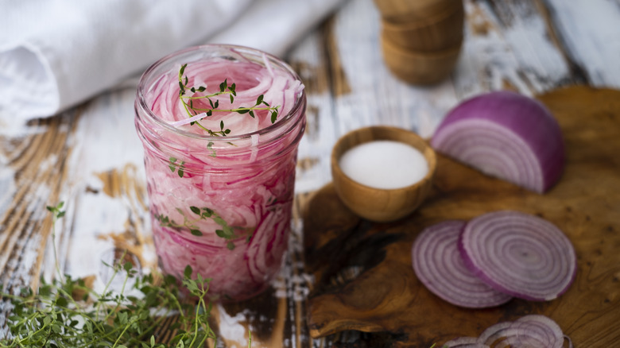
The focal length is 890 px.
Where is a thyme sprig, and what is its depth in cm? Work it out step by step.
Position in the image: (216, 103)
Opposite edges: (179, 94), (277, 117)
Apparent size = sqrt((277 - 179)^2 + (117 - 94)^2) = 101 px
Real size ≈ 4.8 cm
Depth = focal length * real size / apparent size = 890 * 4.8 / 101 = 42.3 cm
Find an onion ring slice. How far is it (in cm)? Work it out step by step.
Position in the image: (519, 254)
Opposite edges: (461, 233), (575, 276)
Apparent size = sqrt((575 - 461)^2 + (276 - 233)^2) = 122 px
Real size ≈ 6.7 cm
Depth = focal length * real size / apparent size = 890 * 6.7 / 122 = 48.9 cm
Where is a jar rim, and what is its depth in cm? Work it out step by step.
Position in the image: (215, 137)
Opposite edges: (137, 90), (305, 98)
Apparent size = sqrt((305 - 137)^2 + (98 - 90)^2) = 168 px
Real size ≈ 8.1 cm
Depth = focal length * real size / apparent size = 890 * 8.1 / 168 = 42.9 cm
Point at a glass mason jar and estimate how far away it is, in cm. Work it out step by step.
Position in the image: (221, 168)
Opposite edges: (216, 44), (226, 299)
Apparent size = sqrt((226 - 216)^2 + (299 - 44)^2) = 255 px
Real size ≈ 12.6 cm
Depth = focal length * real size / apparent size = 890 * 12.6 / 255 = 44.0 cm
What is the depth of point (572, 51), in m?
0.69
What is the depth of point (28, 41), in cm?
59.0
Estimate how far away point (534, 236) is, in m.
0.50
